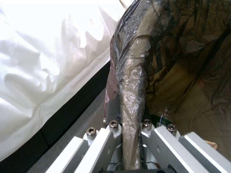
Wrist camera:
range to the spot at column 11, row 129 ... 21.5 cm
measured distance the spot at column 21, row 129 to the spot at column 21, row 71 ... 8.5 cm
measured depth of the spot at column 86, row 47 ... 31.9 cm
